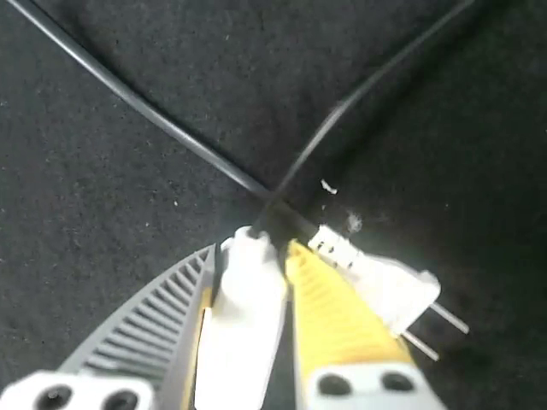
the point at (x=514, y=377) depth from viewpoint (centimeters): 12.0
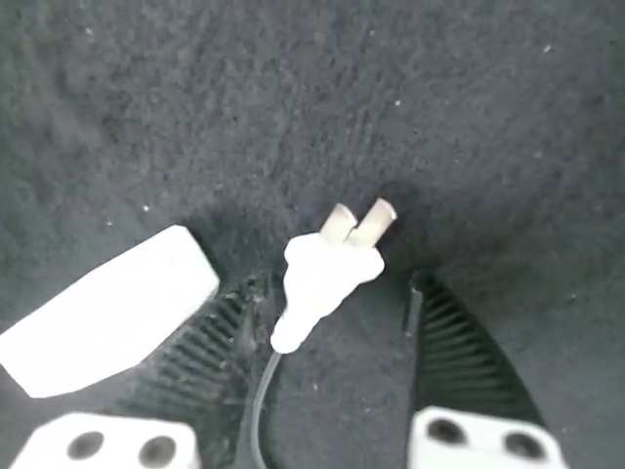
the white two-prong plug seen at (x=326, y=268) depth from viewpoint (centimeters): 11.1
